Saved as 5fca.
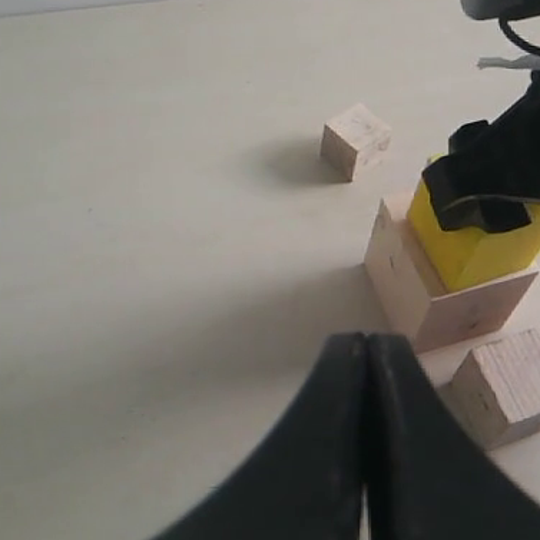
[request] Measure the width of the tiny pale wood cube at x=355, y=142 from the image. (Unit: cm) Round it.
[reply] 5
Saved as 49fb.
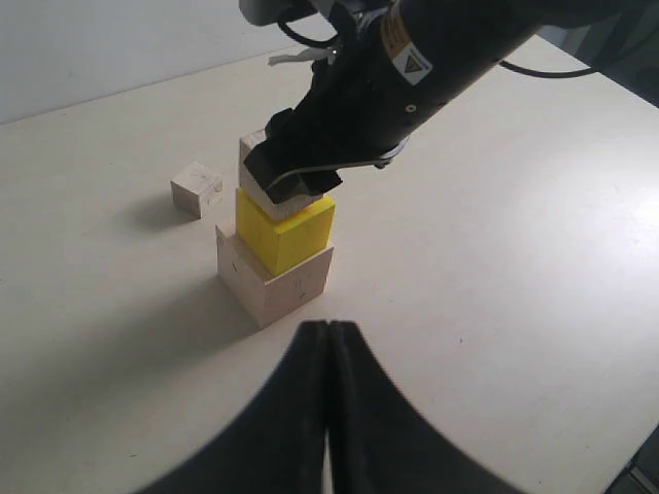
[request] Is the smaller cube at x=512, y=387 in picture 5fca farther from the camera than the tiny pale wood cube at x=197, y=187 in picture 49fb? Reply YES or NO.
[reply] NO
